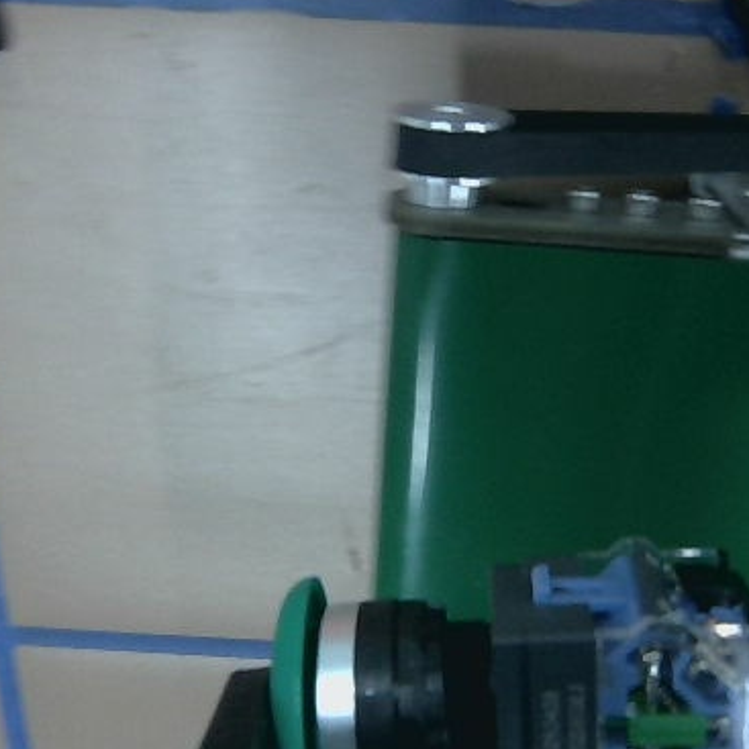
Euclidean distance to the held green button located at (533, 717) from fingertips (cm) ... 3.1
